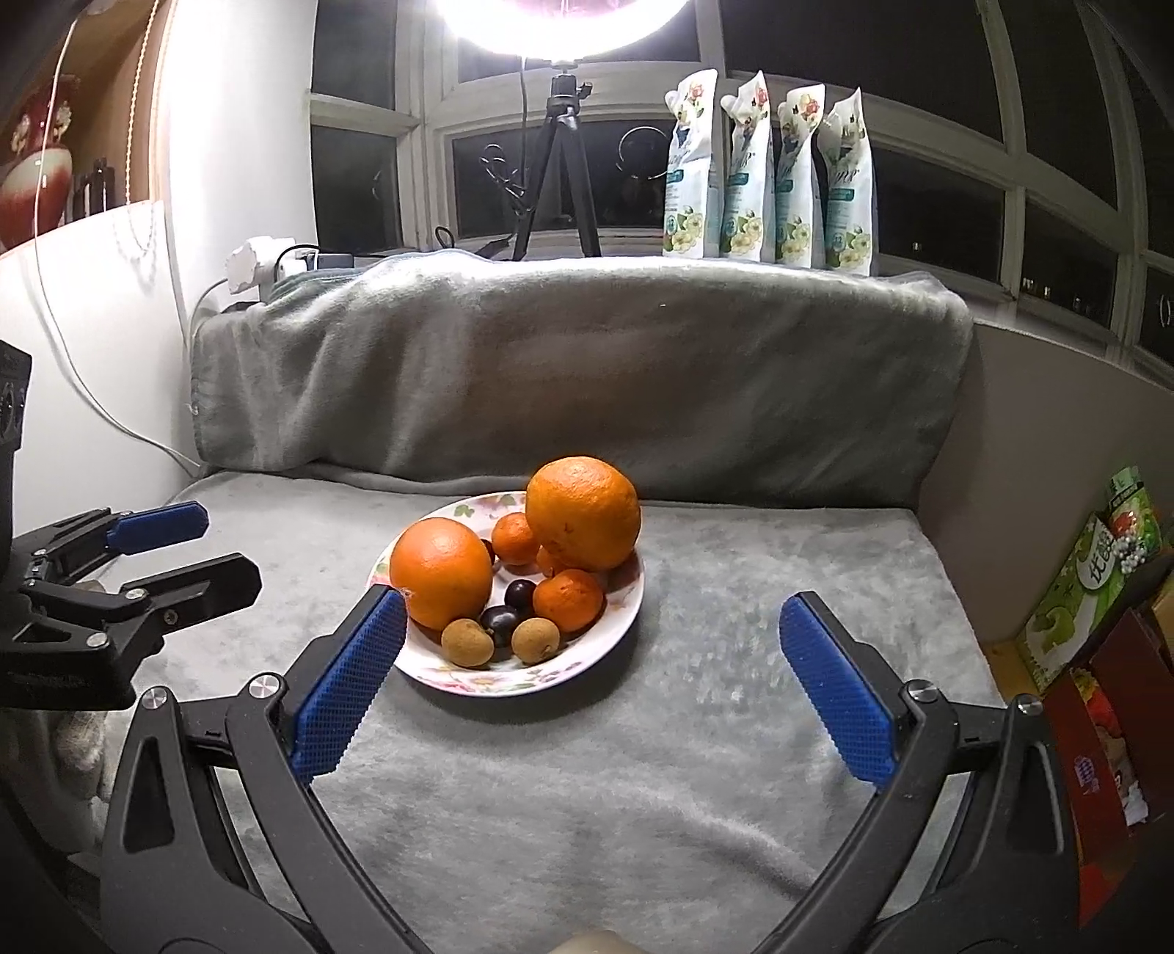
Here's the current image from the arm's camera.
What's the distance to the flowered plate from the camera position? It's 22.2 centimetres away.
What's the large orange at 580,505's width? I'd say 6.6 centimetres.
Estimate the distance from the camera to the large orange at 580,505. Maybe 24.6 centimetres.
